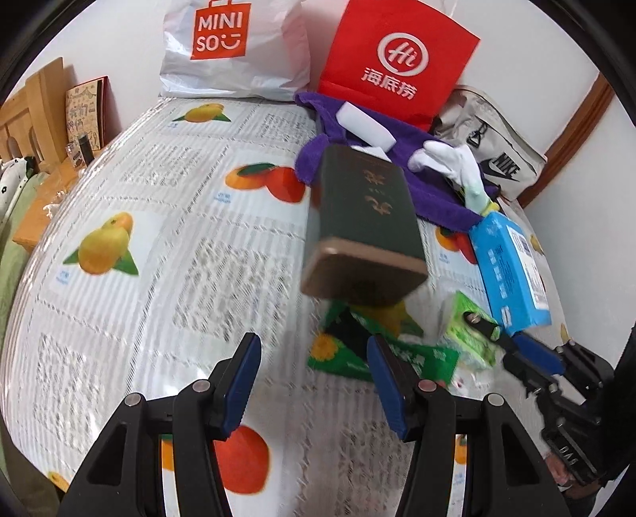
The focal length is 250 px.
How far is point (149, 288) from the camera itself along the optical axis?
150mm

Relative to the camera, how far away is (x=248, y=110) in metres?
0.296

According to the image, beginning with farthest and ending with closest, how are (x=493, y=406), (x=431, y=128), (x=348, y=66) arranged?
(x=431, y=128), (x=348, y=66), (x=493, y=406)

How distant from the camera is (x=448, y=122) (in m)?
0.370

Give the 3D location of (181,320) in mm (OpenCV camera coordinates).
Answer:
(-91, 30, 148)

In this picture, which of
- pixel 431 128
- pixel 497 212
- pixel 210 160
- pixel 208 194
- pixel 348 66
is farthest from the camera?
pixel 431 128

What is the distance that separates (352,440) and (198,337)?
12.7cm

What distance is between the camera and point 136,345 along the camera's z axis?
0.423 feet

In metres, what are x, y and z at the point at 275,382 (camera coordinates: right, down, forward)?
(-0.025, 0.069, 0.148)

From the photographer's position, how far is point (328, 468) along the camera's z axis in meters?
0.126

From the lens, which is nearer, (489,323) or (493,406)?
(493,406)

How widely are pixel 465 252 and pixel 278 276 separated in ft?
0.810

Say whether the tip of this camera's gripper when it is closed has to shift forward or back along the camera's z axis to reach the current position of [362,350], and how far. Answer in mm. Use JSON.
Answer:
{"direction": "forward", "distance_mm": 34}

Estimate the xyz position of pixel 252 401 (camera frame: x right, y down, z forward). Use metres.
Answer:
(-0.039, 0.080, 0.138)

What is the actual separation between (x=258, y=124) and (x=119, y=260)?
0.815 ft

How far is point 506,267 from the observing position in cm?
22.3

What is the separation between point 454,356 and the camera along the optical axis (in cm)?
17.6

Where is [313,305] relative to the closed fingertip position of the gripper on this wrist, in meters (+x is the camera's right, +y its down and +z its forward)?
(0.000, -0.012, 0.053)

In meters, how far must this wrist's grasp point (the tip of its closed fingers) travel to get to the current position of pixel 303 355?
0.038

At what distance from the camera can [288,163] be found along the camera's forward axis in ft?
0.830

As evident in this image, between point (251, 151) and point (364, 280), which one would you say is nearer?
point (364, 280)

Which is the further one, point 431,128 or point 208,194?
point 431,128

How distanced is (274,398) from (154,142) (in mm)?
306

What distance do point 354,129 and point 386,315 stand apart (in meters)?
0.243

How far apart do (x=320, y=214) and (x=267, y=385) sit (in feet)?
0.379

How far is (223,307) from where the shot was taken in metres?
0.162

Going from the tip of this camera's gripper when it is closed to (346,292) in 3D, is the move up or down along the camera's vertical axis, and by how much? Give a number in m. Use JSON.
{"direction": "up", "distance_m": 0.023}
